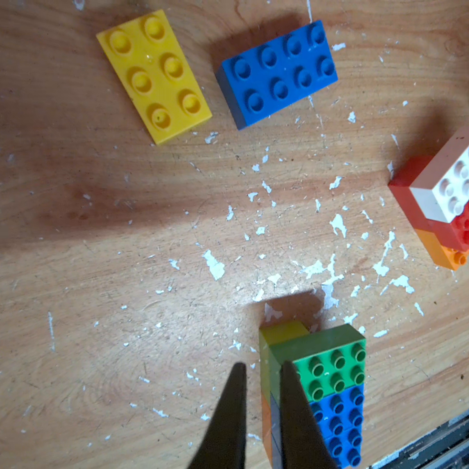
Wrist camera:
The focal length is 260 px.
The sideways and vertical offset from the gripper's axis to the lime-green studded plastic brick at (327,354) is 1.6 in right and 2.1 in down.
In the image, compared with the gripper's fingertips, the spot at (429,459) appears lower.
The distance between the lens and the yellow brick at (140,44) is 4.7 in.
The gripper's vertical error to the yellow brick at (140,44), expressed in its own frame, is 4.1 in up.
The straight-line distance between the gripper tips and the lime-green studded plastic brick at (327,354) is 3.4 in.
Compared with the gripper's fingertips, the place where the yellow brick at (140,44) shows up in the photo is higher.
